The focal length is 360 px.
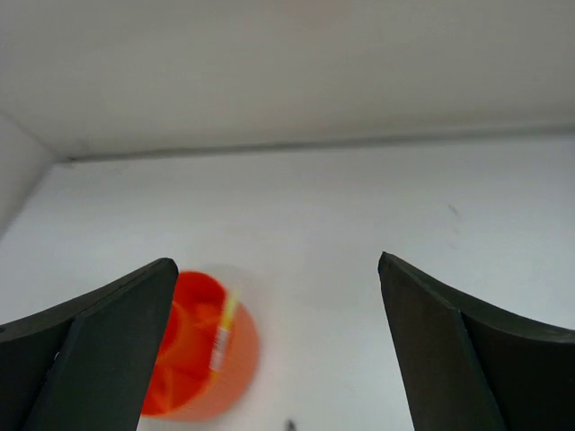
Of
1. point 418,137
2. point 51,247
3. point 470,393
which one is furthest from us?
point 51,247

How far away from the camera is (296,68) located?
49.3cm

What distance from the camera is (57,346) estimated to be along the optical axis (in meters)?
0.074

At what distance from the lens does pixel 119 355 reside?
0.100 metres

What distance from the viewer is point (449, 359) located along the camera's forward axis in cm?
8.5

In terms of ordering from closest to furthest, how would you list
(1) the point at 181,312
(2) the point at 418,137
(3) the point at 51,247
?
(1) the point at 181,312 → (2) the point at 418,137 → (3) the point at 51,247

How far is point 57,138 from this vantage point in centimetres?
77.1

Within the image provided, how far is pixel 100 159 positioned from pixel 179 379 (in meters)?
0.601

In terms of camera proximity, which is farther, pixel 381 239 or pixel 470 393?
pixel 381 239

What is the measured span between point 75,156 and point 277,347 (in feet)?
2.277

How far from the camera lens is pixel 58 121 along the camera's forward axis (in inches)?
28.34

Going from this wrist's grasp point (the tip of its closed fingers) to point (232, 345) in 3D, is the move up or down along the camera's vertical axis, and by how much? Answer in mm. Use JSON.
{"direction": "down", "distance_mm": 104}

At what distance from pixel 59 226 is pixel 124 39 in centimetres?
37.5

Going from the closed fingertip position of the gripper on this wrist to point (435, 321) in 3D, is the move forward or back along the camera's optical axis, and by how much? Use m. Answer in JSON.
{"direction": "back", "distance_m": 0.056}

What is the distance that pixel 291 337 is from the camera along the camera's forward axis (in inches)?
16.56

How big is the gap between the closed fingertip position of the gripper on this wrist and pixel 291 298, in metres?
0.312

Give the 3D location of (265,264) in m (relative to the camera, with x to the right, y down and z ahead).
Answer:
(-0.032, 0.064, 0.489)

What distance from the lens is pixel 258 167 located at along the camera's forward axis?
0.604m

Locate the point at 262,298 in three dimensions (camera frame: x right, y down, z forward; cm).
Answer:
(-3.4, 10.4, 46.2)

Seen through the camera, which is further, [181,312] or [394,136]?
[394,136]

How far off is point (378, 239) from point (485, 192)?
0.150 meters

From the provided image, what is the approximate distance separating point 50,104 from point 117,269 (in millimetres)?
372

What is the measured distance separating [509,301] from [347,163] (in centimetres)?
28.7

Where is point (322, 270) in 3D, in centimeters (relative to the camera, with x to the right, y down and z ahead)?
(4.4, 6.8, 45.8)

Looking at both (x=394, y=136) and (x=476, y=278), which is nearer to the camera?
(x=476, y=278)

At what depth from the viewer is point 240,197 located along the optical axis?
577 mm

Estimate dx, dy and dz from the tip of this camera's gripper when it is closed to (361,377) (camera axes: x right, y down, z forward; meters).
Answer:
(0.082, 0.150, 0.225)
